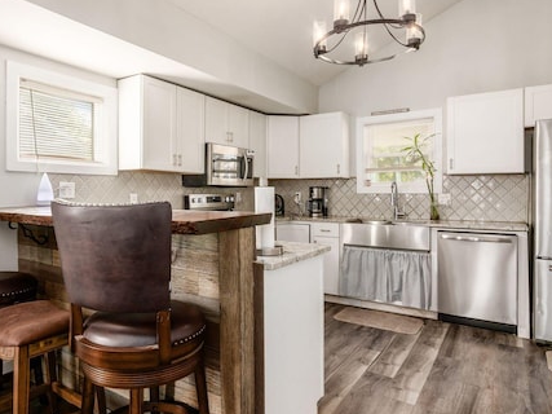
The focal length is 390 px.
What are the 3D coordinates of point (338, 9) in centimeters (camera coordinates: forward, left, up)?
(220, -34, 112)

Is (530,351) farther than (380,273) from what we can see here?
No

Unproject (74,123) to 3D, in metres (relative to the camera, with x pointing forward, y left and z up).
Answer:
(2.98, 1.66, 0.68)

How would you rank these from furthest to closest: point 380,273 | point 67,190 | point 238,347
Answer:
point 380,273 > point 67,190 > point 238,347

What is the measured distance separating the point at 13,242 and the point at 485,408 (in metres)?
3.10

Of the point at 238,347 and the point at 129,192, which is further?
the point at 129,192

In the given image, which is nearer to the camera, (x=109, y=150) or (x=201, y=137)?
(x=109, y=150)

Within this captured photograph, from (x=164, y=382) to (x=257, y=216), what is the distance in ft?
2.21

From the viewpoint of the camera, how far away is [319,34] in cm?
232

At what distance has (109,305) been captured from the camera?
46.0 inches

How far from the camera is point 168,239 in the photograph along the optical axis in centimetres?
116

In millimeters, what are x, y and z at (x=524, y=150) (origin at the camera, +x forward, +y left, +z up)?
(3812, -2263, 523)

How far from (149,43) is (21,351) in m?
2.14

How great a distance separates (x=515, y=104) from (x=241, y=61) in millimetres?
2557

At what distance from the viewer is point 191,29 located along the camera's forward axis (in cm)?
311

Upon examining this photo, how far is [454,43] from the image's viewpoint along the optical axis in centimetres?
436

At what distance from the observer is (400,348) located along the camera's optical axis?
10.4ft

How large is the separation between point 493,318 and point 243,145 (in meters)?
2.98

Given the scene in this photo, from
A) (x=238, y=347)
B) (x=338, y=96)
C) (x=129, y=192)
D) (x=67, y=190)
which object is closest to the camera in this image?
(x=238, y=347)

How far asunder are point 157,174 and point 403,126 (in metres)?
2.91

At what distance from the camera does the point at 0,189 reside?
2.43m

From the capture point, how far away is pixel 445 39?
441 centimetres

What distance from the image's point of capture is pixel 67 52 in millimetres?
2600
